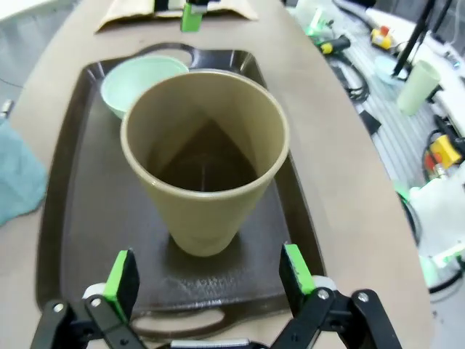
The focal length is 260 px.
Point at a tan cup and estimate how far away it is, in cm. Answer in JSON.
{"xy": [204, 112], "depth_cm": 18.0}
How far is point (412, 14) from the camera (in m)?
2.41
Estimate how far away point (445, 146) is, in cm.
48.2
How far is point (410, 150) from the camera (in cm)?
56.2
